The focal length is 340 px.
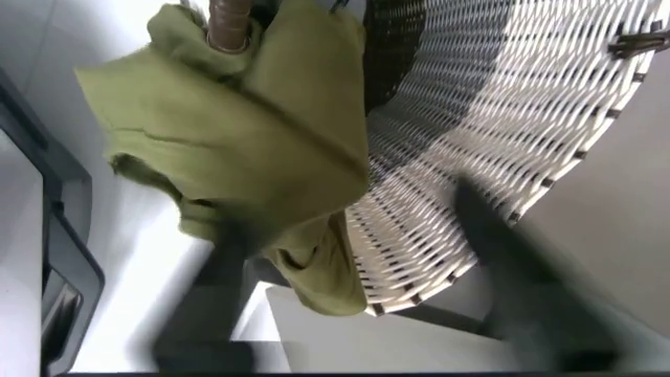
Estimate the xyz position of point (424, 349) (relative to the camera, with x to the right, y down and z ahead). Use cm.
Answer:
(19.0, 33.5, 70.2)

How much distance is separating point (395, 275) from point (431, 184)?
0.105 metres

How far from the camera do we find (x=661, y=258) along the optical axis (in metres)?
0.609

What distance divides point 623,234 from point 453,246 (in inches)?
24.53

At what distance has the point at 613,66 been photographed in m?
0.248

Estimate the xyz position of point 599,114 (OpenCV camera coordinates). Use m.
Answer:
(0.195, -0.054, 0.245)

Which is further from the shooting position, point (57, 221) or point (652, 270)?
point (652, 270)

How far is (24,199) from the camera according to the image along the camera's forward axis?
1.012ft

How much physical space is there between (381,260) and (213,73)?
200mm

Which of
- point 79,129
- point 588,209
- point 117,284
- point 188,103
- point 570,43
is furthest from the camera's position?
point 588,209

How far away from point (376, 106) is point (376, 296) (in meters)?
0.316

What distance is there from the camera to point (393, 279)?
26.3 cm

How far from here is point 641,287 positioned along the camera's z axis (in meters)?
0.619

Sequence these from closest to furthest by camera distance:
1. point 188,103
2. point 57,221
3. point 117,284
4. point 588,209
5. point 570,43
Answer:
point 188,103 < point 570,43 < point 57,221 < point 117,284 < point 588,209

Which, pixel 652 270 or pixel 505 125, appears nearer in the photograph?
pixel 505 125

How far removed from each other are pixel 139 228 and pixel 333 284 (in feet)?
1.675

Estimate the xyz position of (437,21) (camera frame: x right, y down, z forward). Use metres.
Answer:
(0.137, -0.221, 0.445)

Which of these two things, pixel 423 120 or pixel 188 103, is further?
pixel 423 120

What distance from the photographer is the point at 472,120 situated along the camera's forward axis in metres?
0.349

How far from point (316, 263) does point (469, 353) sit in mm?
769

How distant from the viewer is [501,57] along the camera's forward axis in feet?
1.151

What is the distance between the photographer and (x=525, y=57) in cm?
32.5

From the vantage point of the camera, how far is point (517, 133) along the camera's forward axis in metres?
0.294
